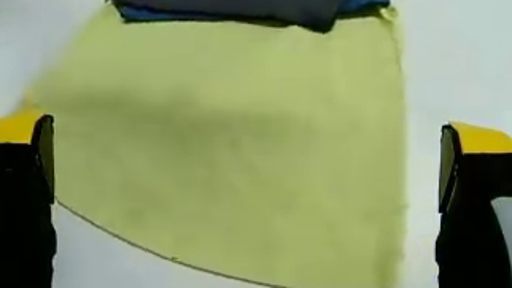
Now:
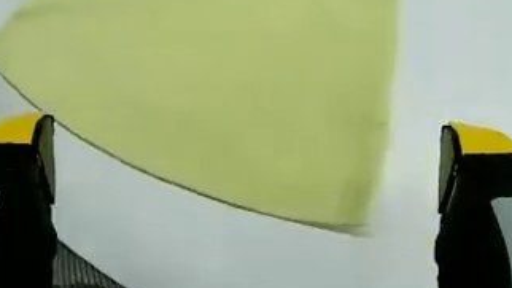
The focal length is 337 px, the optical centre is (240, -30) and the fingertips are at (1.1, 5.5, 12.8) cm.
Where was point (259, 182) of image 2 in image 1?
[278, 260]
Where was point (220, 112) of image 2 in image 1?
[240, 204]
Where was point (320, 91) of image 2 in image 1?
[336, 182]
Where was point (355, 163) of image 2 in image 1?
[371, 240]
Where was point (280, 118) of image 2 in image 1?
[299, 208]
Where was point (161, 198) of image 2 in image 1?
[175, 277]
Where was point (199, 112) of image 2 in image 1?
[219, 205]
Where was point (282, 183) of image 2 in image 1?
[299, 261]
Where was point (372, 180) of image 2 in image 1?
[389, 254]
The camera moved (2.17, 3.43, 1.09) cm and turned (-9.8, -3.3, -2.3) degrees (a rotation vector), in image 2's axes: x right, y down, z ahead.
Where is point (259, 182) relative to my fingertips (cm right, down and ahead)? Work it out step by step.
In image 1: (278, 260)
Lens distortion: too large to triangulate
Depth by eye ≈ 14.7 cm
Right of the camera ≈ 1.0 cm
Down from the camera ≈ 10.8 cm
From the fingertips = (right, down, depth) − fingertips = (1.0, 10.8, 14.7) − (1.1, 5.5, 12.8) = (-0.1, 5.3, 1.9) cm
Would the fingertips close on that exact spot? no
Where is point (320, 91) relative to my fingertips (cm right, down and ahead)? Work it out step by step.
In image 1: (336, 182)
Lens distortion: too large to triangulate
Depth by eye ≈ 18.1 cm
Right of the camera ≈ 4.6 cm
Down from the camera ≈ 7.0 cm
From the fingertips = (right, down, depth) − fingertips = (4.6, 7.0, 18.1) − (1.1, 5.5, 12.8) = (3.5, 1.5, 5.3) cm
Would the fingertips close on that exact spot? no
